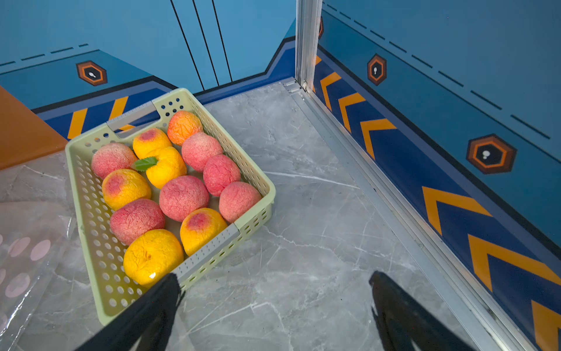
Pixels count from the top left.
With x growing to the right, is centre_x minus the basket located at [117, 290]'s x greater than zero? Yes
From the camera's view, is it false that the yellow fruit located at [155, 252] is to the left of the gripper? No
